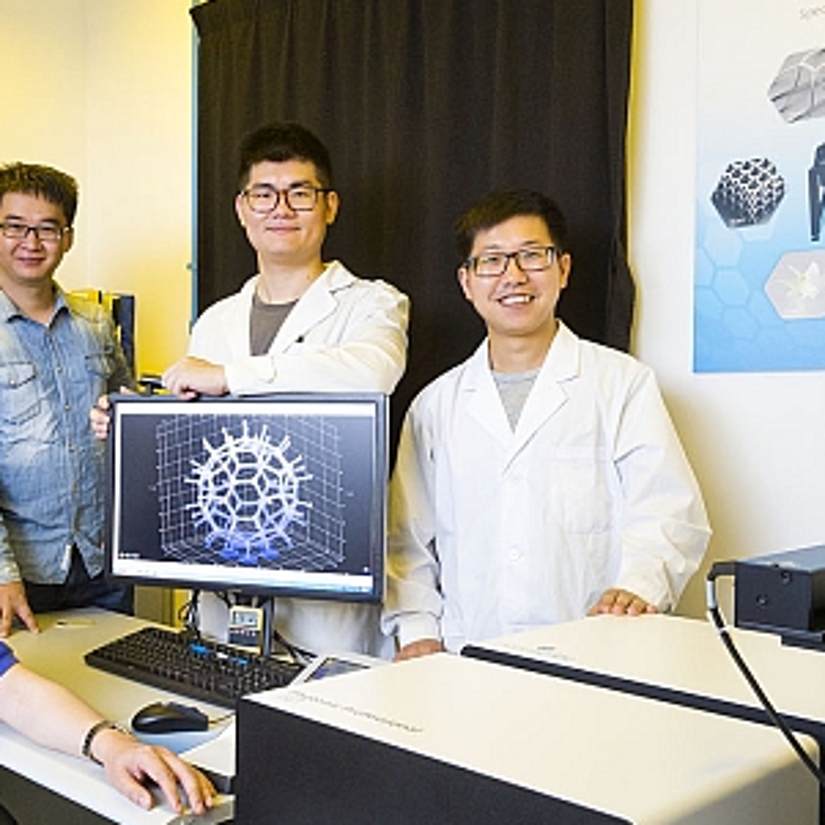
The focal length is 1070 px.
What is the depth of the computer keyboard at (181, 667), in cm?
186.8
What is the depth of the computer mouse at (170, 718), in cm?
158.6
